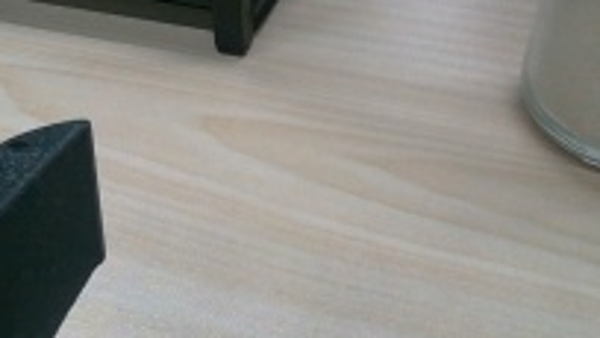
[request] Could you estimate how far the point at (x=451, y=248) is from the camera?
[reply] The point at (x=451, y=248) sits about 0.206 m away.
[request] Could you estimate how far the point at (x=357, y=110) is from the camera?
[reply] The point at (x=357, y=110) sits about 0.253 m away.
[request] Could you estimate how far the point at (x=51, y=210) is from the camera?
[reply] The point at (x=51, y=210) sits about 0.080 m away.
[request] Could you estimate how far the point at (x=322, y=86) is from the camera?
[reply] The point at (x=322, y=86) sits about 0.264 m away.
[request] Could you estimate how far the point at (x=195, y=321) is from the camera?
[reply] The point at (x=195, y=321) sits about 0.186 m away.
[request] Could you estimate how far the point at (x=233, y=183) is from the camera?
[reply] The point at (x=233, y=183) sits about 0.224 m away.
